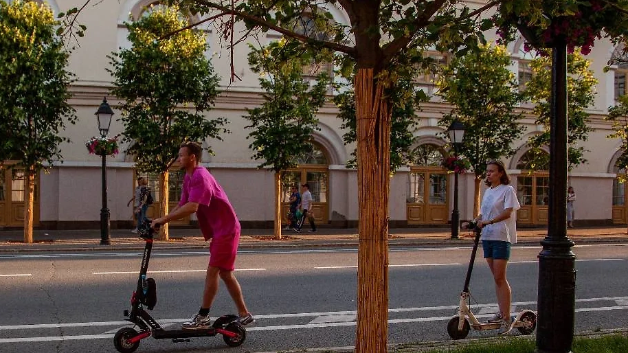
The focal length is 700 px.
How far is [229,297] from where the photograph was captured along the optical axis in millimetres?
9600

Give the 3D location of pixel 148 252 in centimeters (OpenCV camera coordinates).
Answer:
(-148, 68, 620)

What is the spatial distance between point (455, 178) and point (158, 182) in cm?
1071

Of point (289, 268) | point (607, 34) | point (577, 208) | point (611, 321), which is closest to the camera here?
point (607, 34)

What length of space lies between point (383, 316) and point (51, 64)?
17333 mm

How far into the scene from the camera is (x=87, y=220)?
24.3 metres

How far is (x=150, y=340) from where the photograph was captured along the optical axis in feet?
23.0

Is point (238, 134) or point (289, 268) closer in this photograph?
point (289, 268)

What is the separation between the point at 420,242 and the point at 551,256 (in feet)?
52.6

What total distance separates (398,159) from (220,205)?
1621 cm

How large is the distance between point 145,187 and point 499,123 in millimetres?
11979

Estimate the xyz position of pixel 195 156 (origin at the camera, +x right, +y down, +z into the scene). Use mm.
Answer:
(-1128, -186, 6617)

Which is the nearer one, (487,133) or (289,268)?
(289,268)

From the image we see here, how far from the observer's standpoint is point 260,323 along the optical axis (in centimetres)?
782

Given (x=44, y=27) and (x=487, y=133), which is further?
(x=487, y=133)

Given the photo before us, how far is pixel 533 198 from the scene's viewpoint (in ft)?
101

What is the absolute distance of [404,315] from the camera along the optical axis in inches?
333

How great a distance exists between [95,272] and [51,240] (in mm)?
9042

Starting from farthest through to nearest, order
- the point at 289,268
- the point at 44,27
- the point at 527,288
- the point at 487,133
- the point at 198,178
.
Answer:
the point at 487,133 → the point at 44,27 → the point at 289,268 → the point at 527,288 → the point at 198,178

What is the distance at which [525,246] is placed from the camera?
20.6 metres

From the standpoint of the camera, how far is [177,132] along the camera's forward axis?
19742 millimetres

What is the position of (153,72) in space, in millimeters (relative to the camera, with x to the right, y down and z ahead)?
(-4568, -2963, 19792)

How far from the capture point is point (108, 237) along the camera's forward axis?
18730 mm
